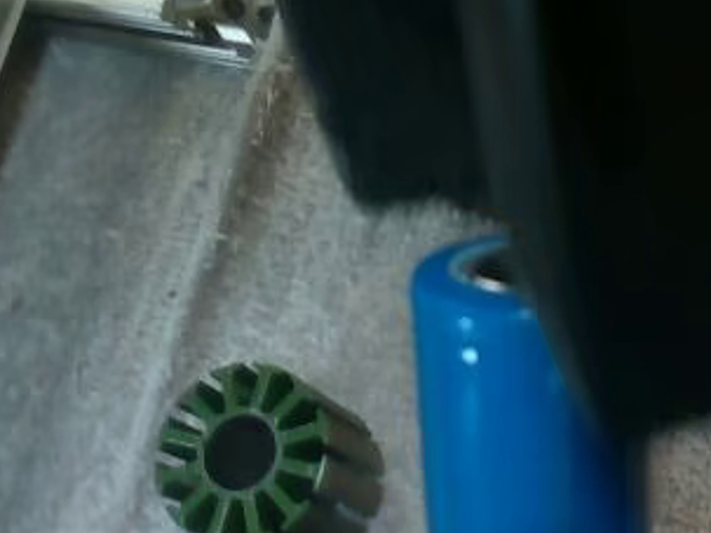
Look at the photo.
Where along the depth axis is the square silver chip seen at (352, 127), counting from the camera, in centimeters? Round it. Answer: Square silver chip not visible.
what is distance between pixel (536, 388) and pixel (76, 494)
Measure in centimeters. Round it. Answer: 29
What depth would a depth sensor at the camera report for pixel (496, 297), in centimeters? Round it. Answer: 8
